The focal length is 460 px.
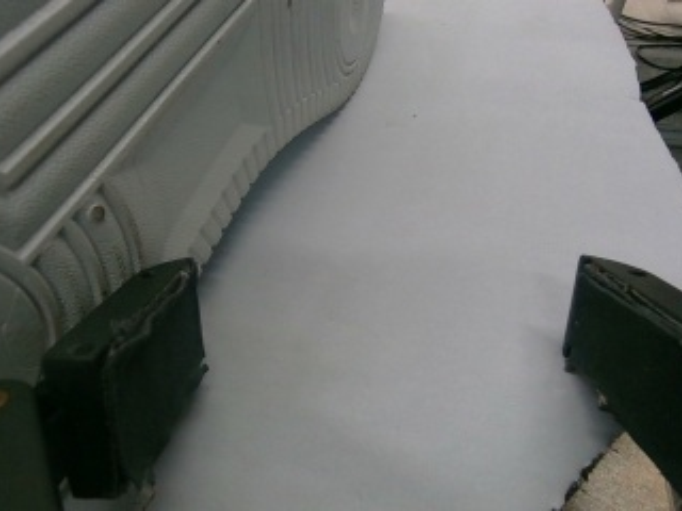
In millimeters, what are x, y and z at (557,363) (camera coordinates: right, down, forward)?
(47, 23, 100)

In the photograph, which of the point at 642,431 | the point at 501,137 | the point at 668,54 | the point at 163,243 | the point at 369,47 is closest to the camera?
the point at 642,431

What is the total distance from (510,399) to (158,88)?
0.298 ft

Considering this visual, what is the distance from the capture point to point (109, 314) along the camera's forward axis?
0.215ft

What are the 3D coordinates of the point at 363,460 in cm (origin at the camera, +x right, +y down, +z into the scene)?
(0.4, 4.0, 8.9)

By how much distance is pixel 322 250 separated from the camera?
0.125m

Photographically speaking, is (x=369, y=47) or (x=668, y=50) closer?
(x=369, y=47)

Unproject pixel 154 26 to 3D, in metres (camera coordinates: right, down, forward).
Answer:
(-0.032, -0.039, 0.078)

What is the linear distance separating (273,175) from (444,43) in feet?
0.364

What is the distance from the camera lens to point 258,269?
122 mm

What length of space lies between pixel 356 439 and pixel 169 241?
5.5cm

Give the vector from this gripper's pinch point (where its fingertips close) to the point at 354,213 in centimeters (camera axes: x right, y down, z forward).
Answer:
(-0.5, -1.8, 2.2)

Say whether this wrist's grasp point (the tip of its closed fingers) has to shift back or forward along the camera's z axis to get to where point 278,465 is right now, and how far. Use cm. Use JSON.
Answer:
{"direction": "back", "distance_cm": 2.3}

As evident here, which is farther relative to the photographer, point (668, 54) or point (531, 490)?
point (668, 54)

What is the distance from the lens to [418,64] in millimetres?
192

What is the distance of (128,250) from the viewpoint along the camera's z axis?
0.080 m

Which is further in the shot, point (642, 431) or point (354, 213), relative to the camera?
point (354, 213)

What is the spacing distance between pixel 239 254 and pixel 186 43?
56mm

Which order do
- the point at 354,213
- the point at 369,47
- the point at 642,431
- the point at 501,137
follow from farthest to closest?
the point at 369,47 → the point at 501,137 → the point at 354,213 → the point at 642,431

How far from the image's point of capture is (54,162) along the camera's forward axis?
0.217ft

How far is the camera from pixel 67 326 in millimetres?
71

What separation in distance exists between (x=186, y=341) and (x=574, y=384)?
78mm

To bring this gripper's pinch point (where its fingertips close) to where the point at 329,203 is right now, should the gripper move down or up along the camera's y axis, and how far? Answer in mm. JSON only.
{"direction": "up", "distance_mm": 22}

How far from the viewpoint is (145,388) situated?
0.065 metres

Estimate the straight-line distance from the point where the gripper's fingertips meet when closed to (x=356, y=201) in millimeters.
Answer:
35

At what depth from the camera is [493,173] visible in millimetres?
143

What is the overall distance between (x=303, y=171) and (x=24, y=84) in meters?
0.093
